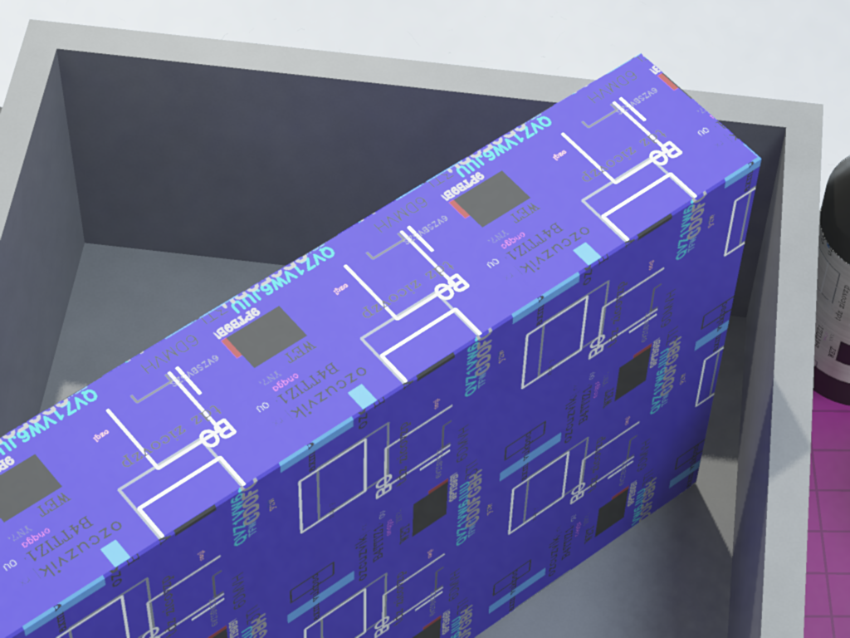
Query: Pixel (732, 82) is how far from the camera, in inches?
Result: 84.0
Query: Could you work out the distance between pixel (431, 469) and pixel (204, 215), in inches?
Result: 9.4
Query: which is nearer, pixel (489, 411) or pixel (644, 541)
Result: pixel (489, 411)
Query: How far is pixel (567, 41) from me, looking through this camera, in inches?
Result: 85.0
